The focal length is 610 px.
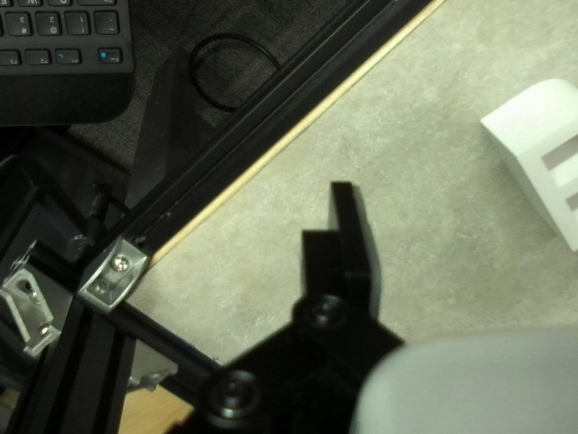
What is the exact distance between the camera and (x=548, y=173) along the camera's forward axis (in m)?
0.260

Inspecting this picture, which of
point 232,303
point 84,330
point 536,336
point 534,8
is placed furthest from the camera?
point 232,303

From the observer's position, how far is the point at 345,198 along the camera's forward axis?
13.7 cm

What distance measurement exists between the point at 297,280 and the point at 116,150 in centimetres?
97.2

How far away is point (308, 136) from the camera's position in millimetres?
282

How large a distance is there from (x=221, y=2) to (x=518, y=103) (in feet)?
3.276

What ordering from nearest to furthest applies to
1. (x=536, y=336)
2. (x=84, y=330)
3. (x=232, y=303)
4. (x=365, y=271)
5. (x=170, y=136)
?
(x=536, y=336)
(x=365, y=271)
(x=84, y=330)
(x=232, y=303)
(x=170, y=136)

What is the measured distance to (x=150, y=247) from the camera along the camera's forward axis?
310 millimetres

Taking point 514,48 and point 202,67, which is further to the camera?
point 202,67

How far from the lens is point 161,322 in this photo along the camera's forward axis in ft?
1.079

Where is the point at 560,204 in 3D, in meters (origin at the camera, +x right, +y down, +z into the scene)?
(0.118, -0.006, 0.268)

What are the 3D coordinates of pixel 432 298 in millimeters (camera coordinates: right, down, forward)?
(79, 45, 342)

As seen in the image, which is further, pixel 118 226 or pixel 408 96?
pixel 118 226

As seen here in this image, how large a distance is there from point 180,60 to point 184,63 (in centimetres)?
2.3

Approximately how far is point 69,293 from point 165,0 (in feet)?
3.190

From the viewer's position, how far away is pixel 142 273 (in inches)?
12.32

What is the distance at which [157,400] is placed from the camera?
35.7 cm

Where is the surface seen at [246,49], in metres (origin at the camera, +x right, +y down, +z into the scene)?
(-0.087, -0.344, 1.224)

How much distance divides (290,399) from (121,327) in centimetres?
23.3

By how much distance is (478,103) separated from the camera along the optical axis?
0.283 meters

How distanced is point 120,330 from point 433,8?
0.718 feet

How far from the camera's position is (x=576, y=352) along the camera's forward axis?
3.17 inches

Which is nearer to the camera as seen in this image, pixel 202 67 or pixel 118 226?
pixel 118 226
